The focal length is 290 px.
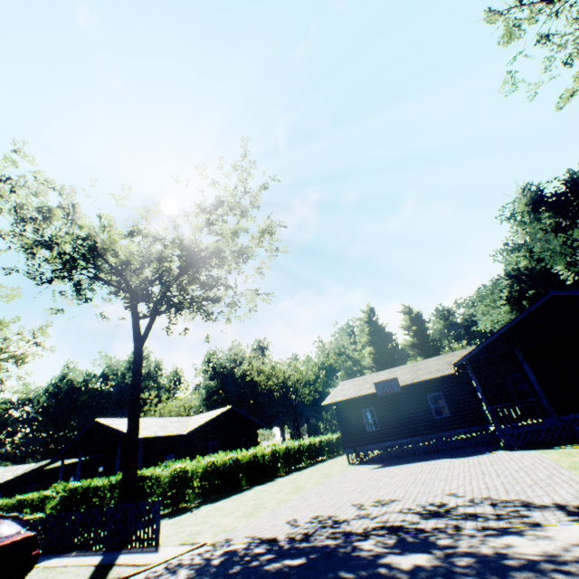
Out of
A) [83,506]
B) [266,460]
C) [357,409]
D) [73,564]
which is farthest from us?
[266,460]

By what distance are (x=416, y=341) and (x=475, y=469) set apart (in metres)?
49.1

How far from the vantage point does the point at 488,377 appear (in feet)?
64.1

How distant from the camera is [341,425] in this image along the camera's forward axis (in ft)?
75.7

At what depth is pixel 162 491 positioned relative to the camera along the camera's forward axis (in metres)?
16.0

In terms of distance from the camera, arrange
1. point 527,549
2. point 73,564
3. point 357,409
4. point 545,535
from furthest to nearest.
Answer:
point 357,409
point 73,564
point 545,535
point 527,549

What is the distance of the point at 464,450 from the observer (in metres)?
17.3

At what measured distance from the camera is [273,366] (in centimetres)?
6306

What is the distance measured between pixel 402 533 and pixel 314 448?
28294 millimetres

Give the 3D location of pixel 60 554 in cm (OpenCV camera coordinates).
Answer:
(-834, 962, 1052)

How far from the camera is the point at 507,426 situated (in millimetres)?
14438

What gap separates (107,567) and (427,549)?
325 inches

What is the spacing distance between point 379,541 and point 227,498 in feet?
45.5

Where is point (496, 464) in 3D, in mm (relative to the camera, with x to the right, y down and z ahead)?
(8329, 7053, 11664)

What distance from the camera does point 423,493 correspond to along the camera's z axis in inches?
370

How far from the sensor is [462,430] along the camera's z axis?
19188 mm

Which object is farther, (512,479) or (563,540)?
(512,479)

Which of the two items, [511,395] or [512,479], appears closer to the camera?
[512,479]

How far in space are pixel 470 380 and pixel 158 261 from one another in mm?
23737

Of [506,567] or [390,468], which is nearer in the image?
[506,567]

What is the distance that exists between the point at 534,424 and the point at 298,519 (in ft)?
41.5

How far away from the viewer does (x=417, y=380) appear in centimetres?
2050

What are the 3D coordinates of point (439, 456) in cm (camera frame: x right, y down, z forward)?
(887, 989, 1716)
